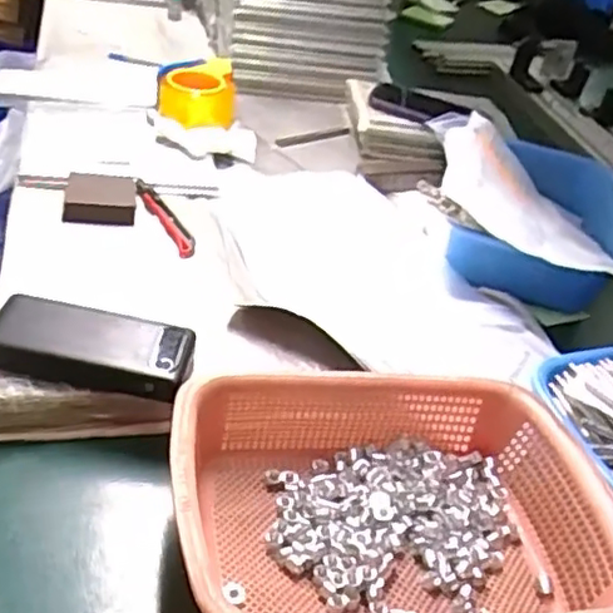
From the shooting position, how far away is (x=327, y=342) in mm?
654

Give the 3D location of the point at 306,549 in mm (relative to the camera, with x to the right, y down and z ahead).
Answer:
(0, 169, 506)

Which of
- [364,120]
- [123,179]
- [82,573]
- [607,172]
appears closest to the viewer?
[82,573]

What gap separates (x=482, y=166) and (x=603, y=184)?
0.18 m

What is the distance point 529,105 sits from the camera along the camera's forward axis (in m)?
1.40

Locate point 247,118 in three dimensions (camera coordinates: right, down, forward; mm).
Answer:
(-93, -287, 1180)

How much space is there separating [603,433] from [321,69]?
0.79 meters

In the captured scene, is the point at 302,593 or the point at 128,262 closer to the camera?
the point at 302,593

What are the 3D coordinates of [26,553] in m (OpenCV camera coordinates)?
(-0.187, 0.164, 0.473)

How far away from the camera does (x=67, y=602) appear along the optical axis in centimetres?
44.3

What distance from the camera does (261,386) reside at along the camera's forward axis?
54.4 cm

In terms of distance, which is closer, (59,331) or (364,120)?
(59,331)

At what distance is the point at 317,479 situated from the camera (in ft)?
1.82

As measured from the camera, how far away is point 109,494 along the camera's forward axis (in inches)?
21.23

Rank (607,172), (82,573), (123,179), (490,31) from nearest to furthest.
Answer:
(82,573), (123,179), (607,172), (490,31)

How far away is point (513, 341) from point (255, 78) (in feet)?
2.00

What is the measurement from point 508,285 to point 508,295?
0.042ft

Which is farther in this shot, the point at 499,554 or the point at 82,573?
the point at 499,554

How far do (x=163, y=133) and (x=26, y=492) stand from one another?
597mm

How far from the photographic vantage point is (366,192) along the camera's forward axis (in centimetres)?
96.3

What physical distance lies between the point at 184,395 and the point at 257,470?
0.10 metres

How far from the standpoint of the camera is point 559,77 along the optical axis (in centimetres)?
140.2

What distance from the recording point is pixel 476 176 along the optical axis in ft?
2.79
